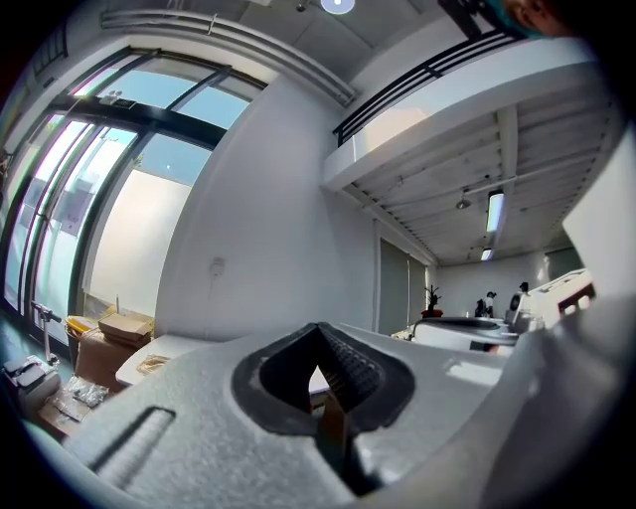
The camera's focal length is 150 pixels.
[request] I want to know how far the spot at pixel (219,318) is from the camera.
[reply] 0.88 m.
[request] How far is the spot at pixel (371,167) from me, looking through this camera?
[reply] 1.28 m.
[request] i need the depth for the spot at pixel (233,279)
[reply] 0.99 m.
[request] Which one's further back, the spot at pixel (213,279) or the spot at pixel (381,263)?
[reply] The spot at pixel (381,263).
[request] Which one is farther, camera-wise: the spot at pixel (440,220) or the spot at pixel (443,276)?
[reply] The spot at pixel (443,276).
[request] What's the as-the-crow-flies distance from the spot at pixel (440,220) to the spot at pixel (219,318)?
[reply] 3.49 m.
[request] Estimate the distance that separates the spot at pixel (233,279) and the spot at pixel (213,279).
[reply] 0.14 m.
